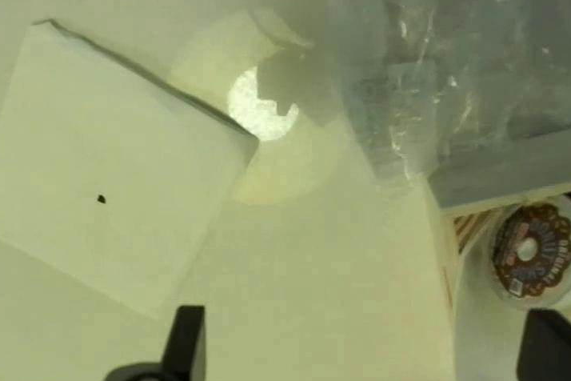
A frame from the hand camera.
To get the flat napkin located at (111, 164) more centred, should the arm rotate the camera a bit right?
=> no
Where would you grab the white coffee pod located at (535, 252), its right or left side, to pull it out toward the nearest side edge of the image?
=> right
